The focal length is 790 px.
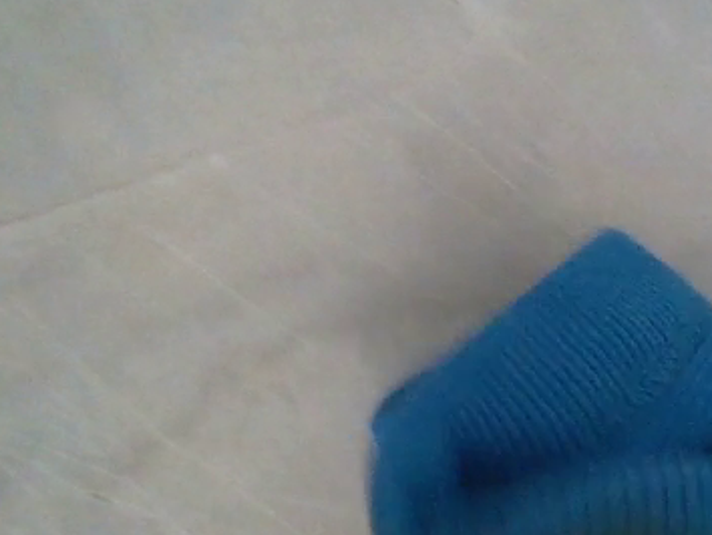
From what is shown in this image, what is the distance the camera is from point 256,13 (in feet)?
0.570

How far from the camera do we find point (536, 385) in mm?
106

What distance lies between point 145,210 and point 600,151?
100 millimetres

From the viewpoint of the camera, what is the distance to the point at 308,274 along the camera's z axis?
17.8cm

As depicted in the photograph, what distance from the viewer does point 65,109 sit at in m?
0.182

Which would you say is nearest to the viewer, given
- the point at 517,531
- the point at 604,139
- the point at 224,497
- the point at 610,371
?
the point at 517,531

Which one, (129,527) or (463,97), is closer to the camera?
(463,97)

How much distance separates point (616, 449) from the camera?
104mm

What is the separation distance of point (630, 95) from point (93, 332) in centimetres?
13.0

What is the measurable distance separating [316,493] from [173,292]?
0.056 m

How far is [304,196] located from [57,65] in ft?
0.195

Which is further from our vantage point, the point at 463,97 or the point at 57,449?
the point at 57,449

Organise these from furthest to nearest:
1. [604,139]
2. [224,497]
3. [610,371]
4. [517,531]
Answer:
[224,497] → [604,139] → [610,371] → [517,531]

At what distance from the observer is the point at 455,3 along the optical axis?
0.549 ft

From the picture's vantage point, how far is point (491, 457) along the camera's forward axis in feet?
0.337

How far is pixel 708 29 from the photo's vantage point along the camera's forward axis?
160 mm

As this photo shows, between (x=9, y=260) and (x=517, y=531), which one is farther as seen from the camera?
(x=9, y=260)

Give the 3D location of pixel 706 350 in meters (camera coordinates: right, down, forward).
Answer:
(0.051, 0.012, 0.110)

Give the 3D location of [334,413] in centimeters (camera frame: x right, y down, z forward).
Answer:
(-0.4, 3.3, 18.1)

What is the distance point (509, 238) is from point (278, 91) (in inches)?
2.30

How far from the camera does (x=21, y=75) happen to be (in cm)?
18.3

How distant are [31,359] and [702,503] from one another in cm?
15.4

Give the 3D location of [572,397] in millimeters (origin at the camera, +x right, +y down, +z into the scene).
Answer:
(30, 18, 105)
